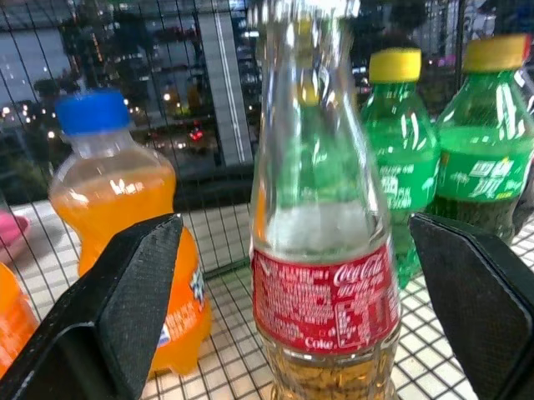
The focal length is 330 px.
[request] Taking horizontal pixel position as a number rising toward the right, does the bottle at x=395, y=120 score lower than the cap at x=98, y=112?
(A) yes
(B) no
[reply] (B) no
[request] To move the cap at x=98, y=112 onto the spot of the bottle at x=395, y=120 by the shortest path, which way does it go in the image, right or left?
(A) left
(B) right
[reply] (B) right
